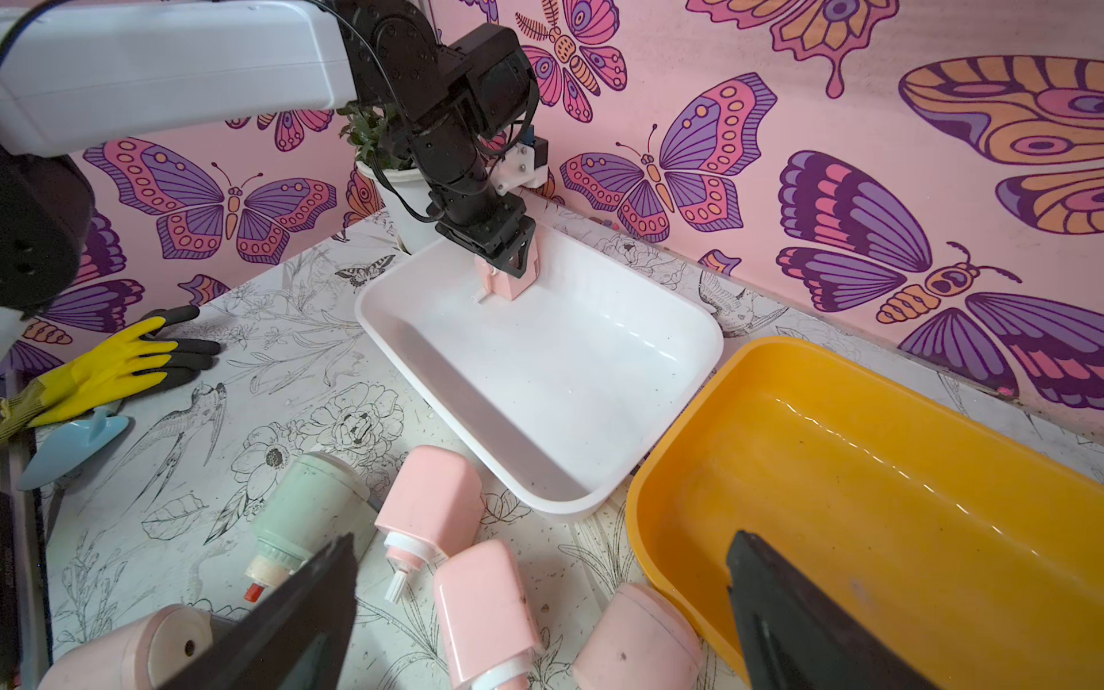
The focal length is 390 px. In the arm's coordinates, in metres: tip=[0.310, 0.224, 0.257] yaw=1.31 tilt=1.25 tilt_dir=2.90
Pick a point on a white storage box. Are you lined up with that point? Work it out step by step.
White storage box: at (537, 388)
Where the gripper would land if it went straight down: (566, 684)
Error right in the picture: about -0.024 m
Error up in the picture: about 0.237 m
Picture right, in the arm's axes = (cos(yaw), sin(yaw)) = (cos(1.31), sin(1.31)) = (0.258, 0.966)
Picture up, in the arm's axes = (-sin(yaw), cos(yaw)) = (-0.966, 0.258)
Move = error right * picture right + error up * picture up = -0.024 * (0.258, 0.966) + 0.237 * (-0.966, 0.258) = (-0.235, 0.038) m
New position = tip + move = (0.310, 0.224) + (-0.235, 0.038) = (0.075, 0.262) m
Distance to move = sqrt((-0.235)^2 + 0.038^2) = 0.238 m
Lined up (within 0.02 m)? 0.238 >= 0.02, so no
